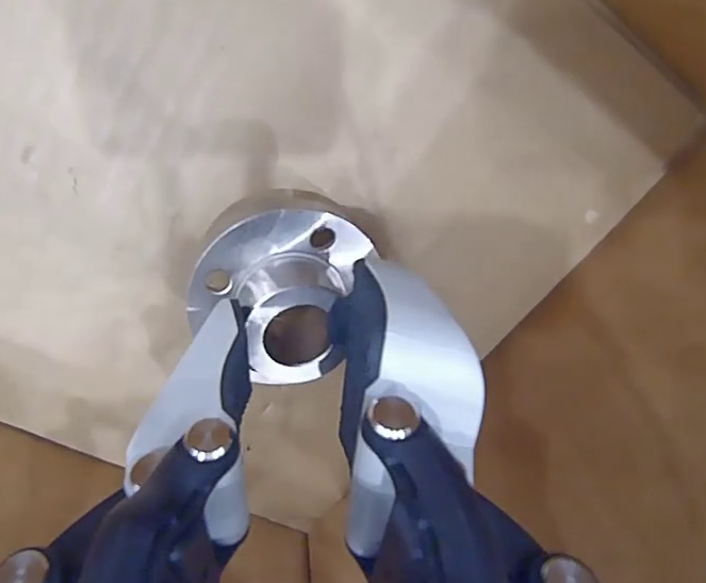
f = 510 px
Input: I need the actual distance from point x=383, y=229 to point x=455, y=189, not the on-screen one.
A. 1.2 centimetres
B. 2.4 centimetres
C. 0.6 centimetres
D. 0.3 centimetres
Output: B.
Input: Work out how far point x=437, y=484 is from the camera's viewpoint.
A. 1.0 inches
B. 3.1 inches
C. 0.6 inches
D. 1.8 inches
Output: B.
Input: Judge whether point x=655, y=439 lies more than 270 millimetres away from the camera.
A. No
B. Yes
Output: A.
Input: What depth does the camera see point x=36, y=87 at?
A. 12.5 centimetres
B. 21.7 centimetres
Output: A.
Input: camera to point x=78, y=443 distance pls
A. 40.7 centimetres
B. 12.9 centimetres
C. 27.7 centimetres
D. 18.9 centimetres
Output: D.
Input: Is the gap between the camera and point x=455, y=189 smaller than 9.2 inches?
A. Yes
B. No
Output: A.
